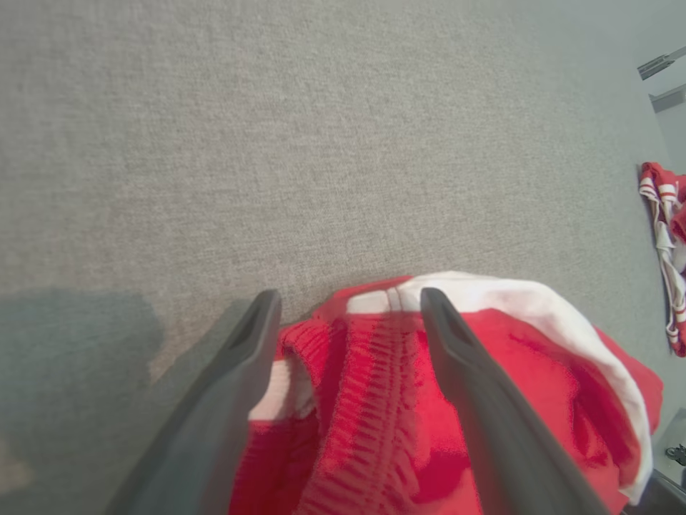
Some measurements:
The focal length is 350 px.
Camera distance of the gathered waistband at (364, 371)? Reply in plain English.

Around 9.6 centimetres.

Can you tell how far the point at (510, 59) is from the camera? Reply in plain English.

Maybe 25.6 centimetres.

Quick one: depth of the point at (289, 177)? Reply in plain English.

Maybe 14.3 centimetres.

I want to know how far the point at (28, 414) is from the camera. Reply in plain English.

The depth is 9.2 centimetres.

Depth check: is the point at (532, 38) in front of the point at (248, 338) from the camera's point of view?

No.

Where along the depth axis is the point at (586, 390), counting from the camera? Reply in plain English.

Somewhere near 15.8 centimetres.

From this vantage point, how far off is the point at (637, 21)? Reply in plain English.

It's 89.3 centimetres away.

